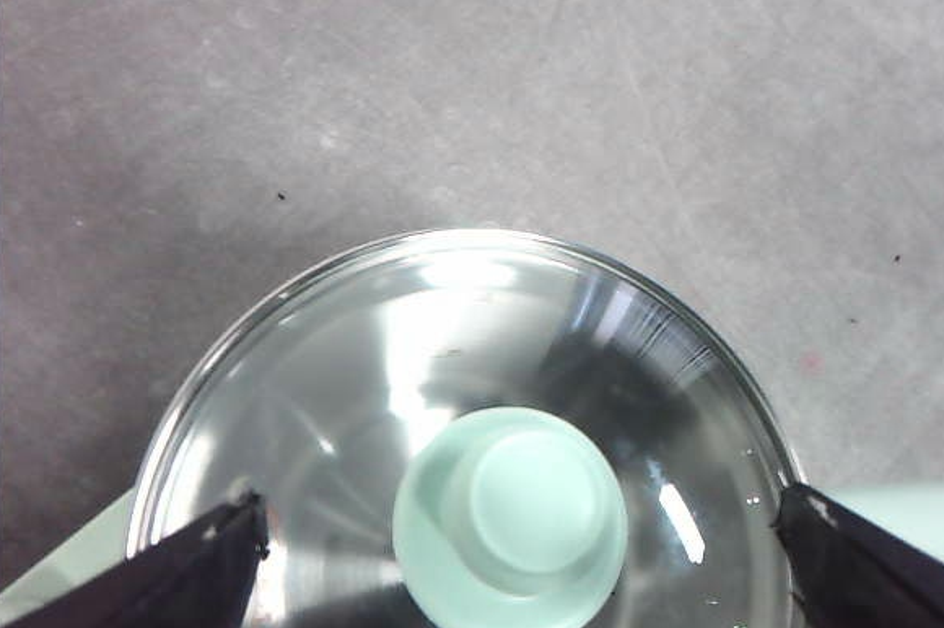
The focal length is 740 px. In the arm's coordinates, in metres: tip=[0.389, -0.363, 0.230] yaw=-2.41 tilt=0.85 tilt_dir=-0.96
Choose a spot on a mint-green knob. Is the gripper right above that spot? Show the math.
Mint-green knob: pixel (513, 521)
Where the gripper would land: (522, 524)
Offset right in the image ≈ -0.001 m
Offset up in the image ≈ 0.000 m
Image right, in the arm's axes = (cos(yaw), sin(yaw)) = (cos(-2.41), sin(-2.41)) = (-0.744, -0.668)
Image up, in the arm's axes = (-sin(yaw), cos(yaw)) = (0.668, -0.744)
Move = offset right × image right + offset up × image up = -0.001 × (-0.744, -0.668) + 0.000 × (0.668, -0.744) = (0.001, 0.001) m
Goal = tip + move = (0.389, -0.363) + (0.001, 0.001) = (0.390, -0.362) m
Length of the move = √(0.001² + 0.001²) = 0.001 m
Lined up (within 0.02 m)? 0.001 < 0.02, so yes
